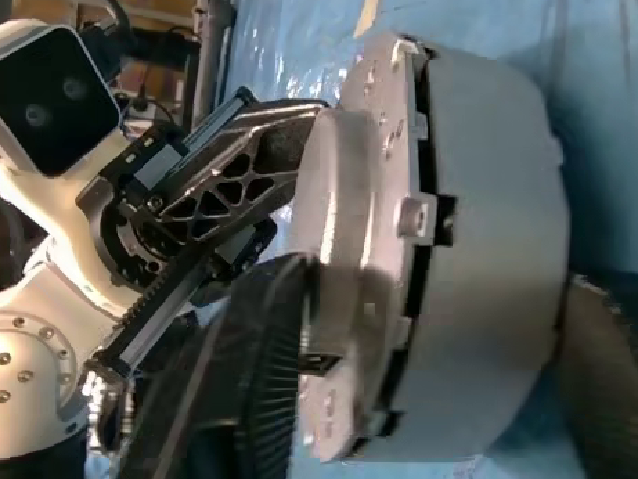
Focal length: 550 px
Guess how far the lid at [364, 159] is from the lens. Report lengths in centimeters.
roughly 10.5 centimeters
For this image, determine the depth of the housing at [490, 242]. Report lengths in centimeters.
roughly 8.4 centimeters
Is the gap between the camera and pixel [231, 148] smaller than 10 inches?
yes
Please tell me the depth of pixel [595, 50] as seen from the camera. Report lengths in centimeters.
roughly 9.8 centimeters
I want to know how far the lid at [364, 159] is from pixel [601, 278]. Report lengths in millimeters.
roughly 47 millimeters
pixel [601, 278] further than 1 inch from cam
yes
